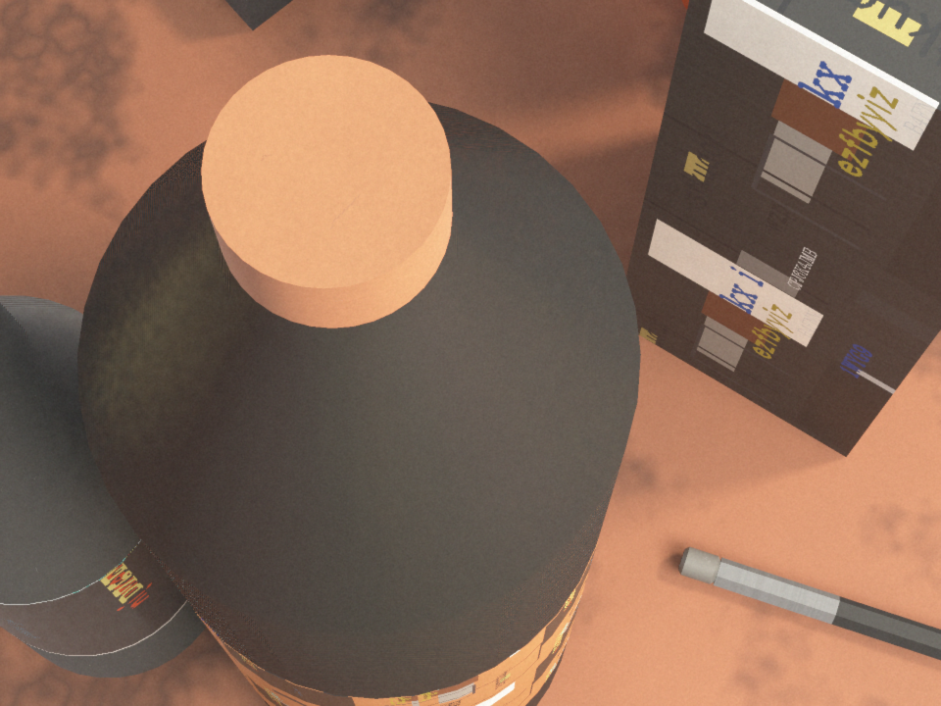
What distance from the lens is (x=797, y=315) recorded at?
488 millimetres

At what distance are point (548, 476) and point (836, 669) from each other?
26.0cm

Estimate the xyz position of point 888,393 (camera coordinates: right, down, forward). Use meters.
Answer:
(0.100, 0.010, 0.499)

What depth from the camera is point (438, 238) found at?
25.5 cm

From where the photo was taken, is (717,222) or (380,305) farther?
(717,222)

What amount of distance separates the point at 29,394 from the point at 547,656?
0.436 ft

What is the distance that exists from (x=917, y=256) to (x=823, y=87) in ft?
0.18

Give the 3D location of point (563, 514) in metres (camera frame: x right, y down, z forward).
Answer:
(0.014, 0.024, 0.313)

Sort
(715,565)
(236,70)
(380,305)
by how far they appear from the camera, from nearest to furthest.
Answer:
1. (380,305)
2. (715,565)
3. (236,70)

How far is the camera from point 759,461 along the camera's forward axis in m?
0.56

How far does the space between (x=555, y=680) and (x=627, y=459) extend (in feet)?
0.20

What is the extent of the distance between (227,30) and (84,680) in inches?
7.37

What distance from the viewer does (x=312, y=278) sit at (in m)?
0.25

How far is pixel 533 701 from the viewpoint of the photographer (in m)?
0.52

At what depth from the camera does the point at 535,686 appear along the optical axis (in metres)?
0.48

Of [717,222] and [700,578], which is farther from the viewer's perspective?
[700,578]

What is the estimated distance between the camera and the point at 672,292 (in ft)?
1.72

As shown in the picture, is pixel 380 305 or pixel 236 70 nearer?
pixel 380 305

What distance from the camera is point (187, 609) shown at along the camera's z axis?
51.5cm

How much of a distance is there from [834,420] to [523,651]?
169 mm

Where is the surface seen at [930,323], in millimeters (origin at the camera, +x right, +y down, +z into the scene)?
(99, -6, 447)

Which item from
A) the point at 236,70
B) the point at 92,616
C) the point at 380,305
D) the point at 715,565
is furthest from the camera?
the point at 236,70

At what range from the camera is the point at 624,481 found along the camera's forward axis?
1.831ft
